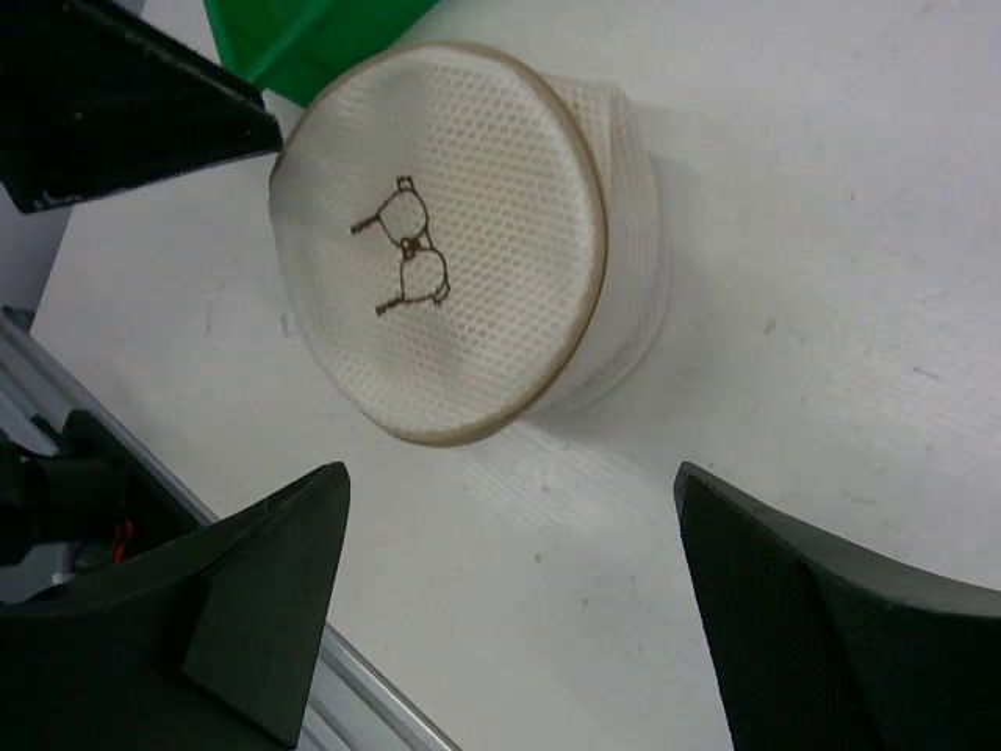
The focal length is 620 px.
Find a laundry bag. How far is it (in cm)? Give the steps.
Pixel: (474, 258)
Edges: (413, 47), (526, 413)
Size in pixels = sqrt((526 - 413)^2 + (413 - 47)^2) = 383 px
True size: about 15.1 cm
Depth = focal length * true size / size in pixels = 620 * 15.1 / 383 = 24.4 cm
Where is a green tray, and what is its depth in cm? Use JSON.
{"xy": [290, 47], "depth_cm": 36.9}
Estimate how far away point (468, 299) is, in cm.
24.1
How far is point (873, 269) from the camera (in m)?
0.26
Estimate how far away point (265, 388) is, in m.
0.43
